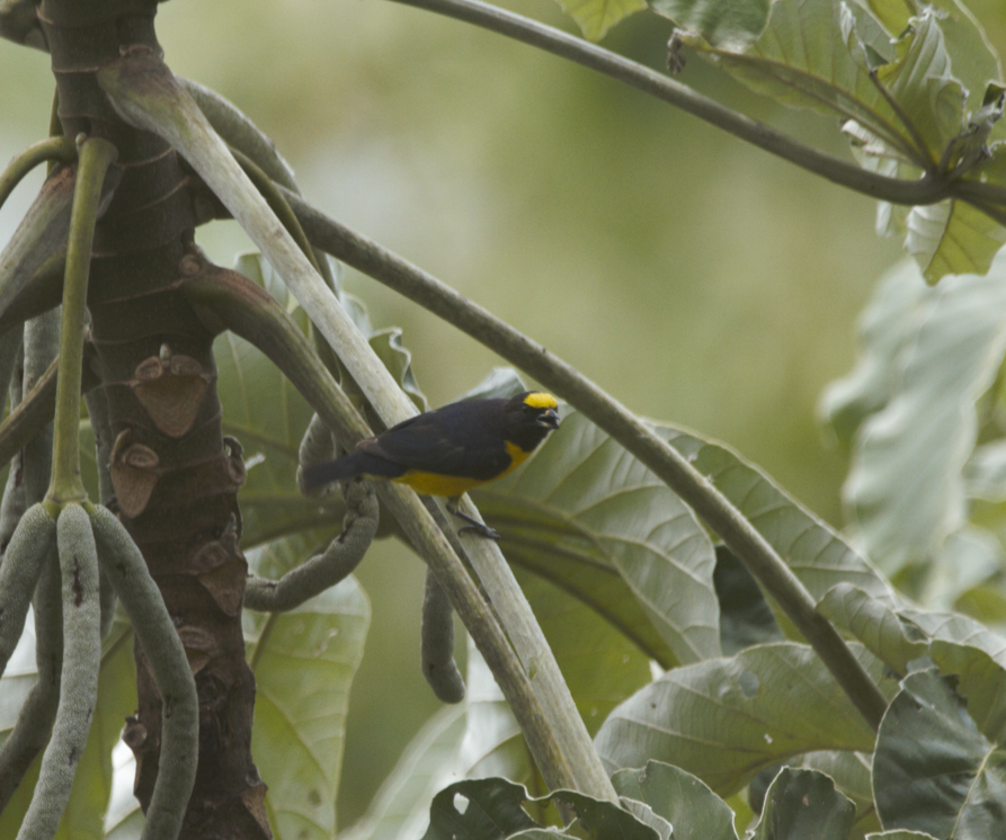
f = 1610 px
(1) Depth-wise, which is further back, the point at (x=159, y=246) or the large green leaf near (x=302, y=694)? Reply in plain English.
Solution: That's the large green leaf near (x=302, y=694).
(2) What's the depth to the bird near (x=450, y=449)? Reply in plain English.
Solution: I'd estimate 62.5cm.
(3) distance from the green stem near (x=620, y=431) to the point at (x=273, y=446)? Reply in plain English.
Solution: The distance is about 21.4cm.
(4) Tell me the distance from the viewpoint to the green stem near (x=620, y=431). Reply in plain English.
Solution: Close to 58.7cm.
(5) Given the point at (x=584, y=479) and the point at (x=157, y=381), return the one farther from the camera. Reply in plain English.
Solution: It's the point at (x=584, y=479).
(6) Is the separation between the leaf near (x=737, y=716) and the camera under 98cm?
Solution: Yes
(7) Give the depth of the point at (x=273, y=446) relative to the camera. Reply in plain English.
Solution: I'd say 74.0cm.
